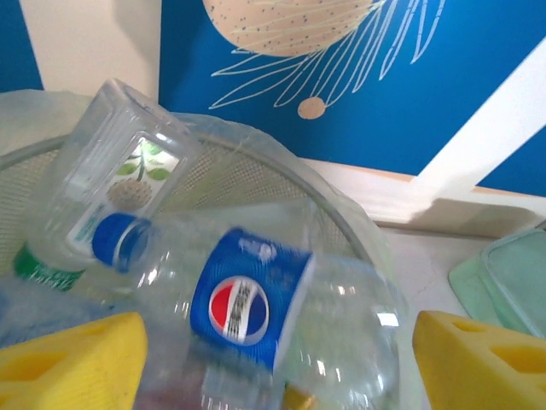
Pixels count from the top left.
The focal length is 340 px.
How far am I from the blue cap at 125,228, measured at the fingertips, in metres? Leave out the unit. 0.120
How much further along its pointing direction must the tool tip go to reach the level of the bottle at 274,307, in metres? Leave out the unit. 0.039
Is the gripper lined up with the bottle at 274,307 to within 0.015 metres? Nope
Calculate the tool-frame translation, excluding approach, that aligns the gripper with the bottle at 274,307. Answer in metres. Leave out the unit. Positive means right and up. [-0.002, -0.028]
